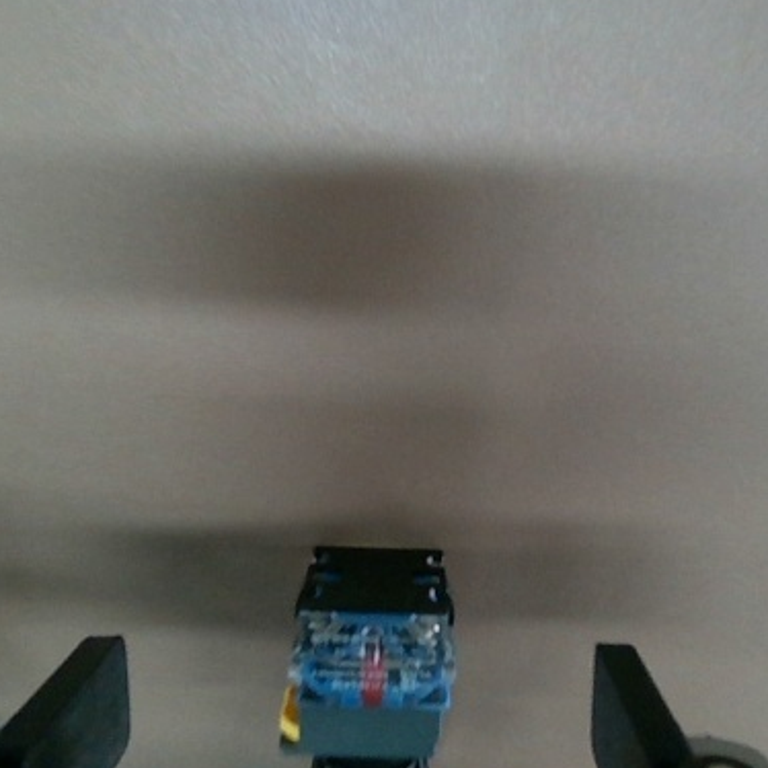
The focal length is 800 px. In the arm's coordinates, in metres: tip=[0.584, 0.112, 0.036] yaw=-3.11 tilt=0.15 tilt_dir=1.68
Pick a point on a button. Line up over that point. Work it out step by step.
Button: pixel (370, 666)
Where the gripper would land: (369, 634)
Offset right in the image: about 0.000 m
Offset up in the image: about -0.007 m
Image right, in the arm's axes = (cos(yaw), sin(yaw)) = (cos(-3.11), sin(-3.11)) = (-1.000, -0.032)
Image up, in the arm's axes = (-sin(yaw), cos(yaw)) = (0.032, -1.000)
Move = offset right * image right + offset up * image up = 0.000 * (-1.000, -0.032) + (-0.007) * (0.032, -1.000) = (0.000, 0.007) m
Target = tip + move = (0.584, 0.112) + (0.000, 0.007) = (0.584, 0.119) m
Length of the move = sqrt(0.000^2 + 0.007^2) = 0.007 m
Lined up to begin with (within 0.02 m)? 0.007 < 0.02, so yes
